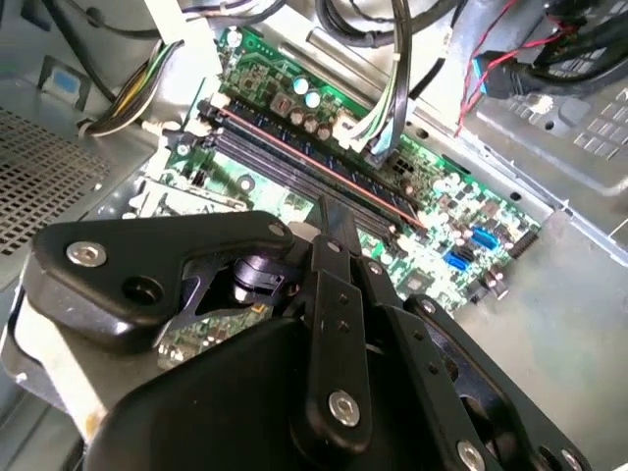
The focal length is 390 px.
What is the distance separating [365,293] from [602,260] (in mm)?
198

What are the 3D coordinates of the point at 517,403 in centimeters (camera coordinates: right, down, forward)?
(4.8, 4.0, 9.0)

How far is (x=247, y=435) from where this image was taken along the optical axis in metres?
0.06

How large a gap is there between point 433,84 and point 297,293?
188mm

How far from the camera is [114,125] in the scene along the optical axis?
0.732 feet

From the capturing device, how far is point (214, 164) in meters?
0.25

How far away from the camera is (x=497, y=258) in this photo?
287 mm

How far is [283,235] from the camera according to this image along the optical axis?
11.5 centimetres

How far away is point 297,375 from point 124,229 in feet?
0.15

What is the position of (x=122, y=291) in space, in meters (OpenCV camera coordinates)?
(-0.033, 0.010, 0.066)

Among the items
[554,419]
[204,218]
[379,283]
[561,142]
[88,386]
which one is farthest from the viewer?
[561,142]

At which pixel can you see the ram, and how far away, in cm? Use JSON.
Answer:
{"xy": [295, 153], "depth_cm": 21.2}

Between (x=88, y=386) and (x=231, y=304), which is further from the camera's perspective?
(x=231, y=304)

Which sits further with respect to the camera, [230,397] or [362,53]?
[362,53]

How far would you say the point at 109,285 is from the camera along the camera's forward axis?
0.07 metres

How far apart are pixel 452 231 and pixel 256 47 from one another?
0.17 metres

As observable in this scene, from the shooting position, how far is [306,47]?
22.1cm

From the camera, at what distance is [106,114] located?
222 mm
